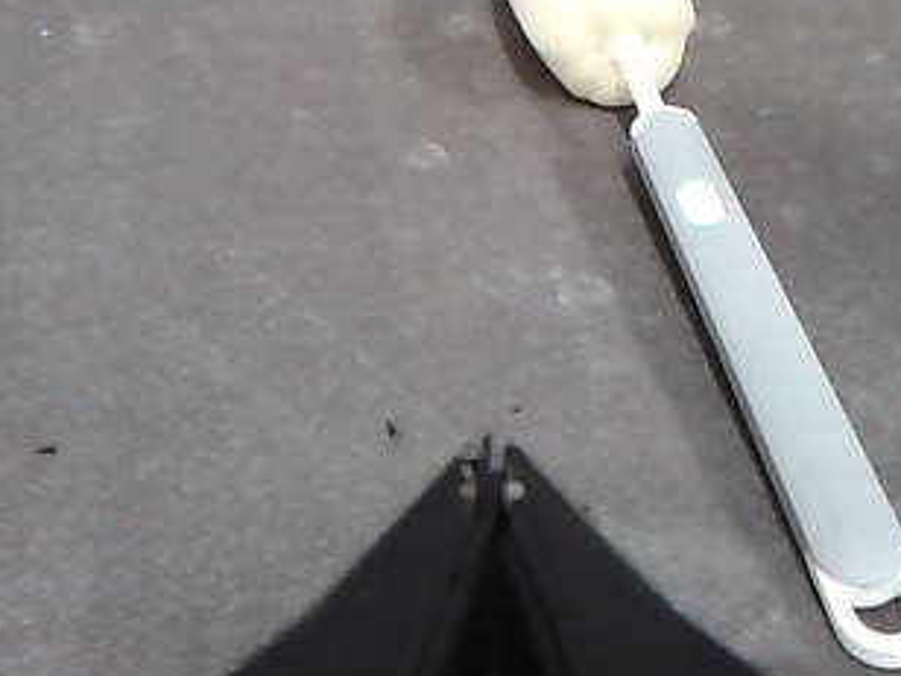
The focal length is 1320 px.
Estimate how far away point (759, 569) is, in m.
0.26
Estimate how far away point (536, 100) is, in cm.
40.3
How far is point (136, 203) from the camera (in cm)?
35.4
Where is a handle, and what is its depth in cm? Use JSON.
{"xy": [861, 560], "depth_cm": 24.8}
